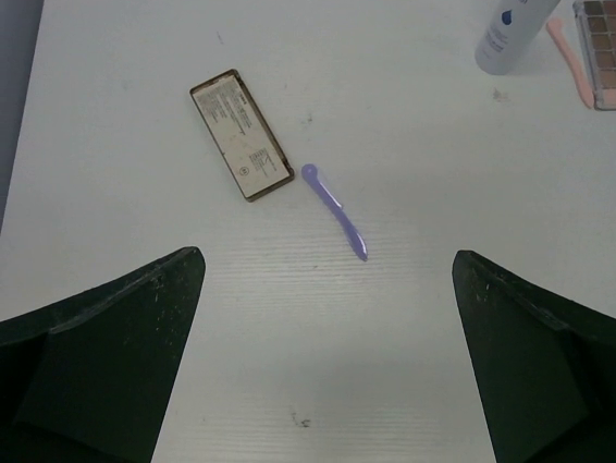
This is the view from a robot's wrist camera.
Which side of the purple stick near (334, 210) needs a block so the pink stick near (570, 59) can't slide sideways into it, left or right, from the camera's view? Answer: Right.
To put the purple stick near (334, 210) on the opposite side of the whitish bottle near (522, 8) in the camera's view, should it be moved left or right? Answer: Right.
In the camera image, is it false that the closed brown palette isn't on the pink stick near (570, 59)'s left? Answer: Yes.
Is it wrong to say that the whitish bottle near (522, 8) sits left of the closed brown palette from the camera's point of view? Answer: Yes.
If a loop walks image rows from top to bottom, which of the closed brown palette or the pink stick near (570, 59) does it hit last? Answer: The closed brown palette.
